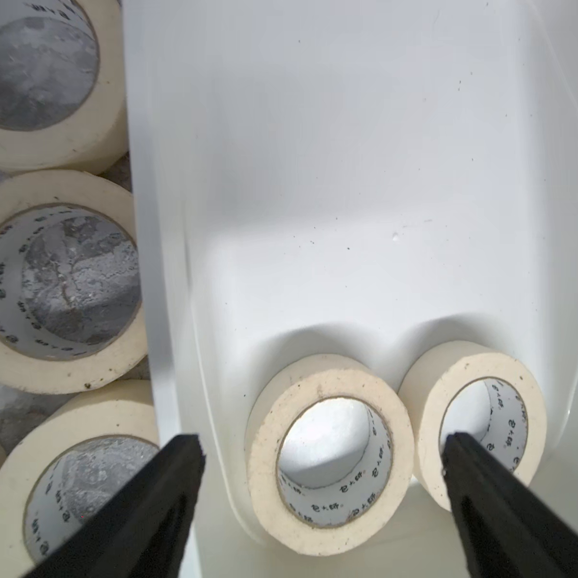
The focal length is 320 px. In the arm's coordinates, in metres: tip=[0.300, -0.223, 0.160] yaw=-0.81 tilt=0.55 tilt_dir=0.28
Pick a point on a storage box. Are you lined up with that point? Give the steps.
Storage box: at (393, 174)
Going straight down, the gripper lands at: (268, 349)
Offset right in the image ≈ 0.099 m
Offset up in the image ≈ 0.126 m
Image right, in the arm's axes = (cos(yaw), sin(yaw)) = (cos(-0.81), sin(-0.81)) = (0.689, -0.724)
Image up, in the arm's axes = (-sin(yaw), cos(yaw)) = (0.724, 0.689)
Move = offset right · image right + offset up · image up = 0.099 · (0.689, -0.724) + 0.126 · (0.724, 0.689) = (0.159, 0.015) m
New position = tip + move = (0.300, -0.223) + (0.159, 0.015) = (0.459, -0.208) m
Length of the move = √(0.159² + 0.015²) = 0.160 m
Lined up (within 0.02 m)? 0.160 ≥ 0.02, so no
